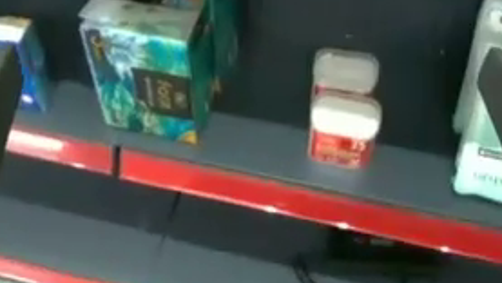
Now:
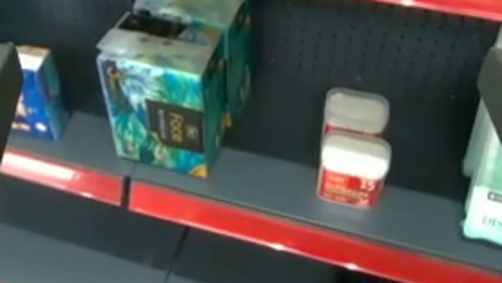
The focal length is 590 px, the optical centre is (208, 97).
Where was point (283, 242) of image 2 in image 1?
[275, 204]
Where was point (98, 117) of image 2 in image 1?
[84, 86]
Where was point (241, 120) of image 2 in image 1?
[230, 84]
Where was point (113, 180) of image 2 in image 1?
[103, 150]
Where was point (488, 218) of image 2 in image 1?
[479, 174]
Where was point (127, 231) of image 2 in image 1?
[119, 197]
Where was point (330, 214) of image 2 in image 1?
[322, 175]
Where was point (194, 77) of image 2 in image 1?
[180, 43]
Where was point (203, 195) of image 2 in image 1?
[194, 160]
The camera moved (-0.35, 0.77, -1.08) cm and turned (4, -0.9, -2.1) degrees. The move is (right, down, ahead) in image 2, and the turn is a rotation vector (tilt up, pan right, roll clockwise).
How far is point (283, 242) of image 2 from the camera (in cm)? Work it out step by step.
In image 1: (275, 204)
Lens distortion: small
Without the rotation = (275, 204) rotated by (-4, 0.9, 2.1) degrees = (281, 250)
Shift in y = 250 - 242 = 8 px, too small to triangulate
Estimated depth ≈ 74.1 cm
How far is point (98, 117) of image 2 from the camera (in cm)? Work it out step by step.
In image 1: (84, 86)
Lens distortion: small
Without the rotation = (84, 86) rotated by (-4, 0.9, 2.1) degrees = (93, 123)
Shift in y = 123 - 117 = 6 px, too small to triangulate
Estimated depth ≈ 85.7 cm
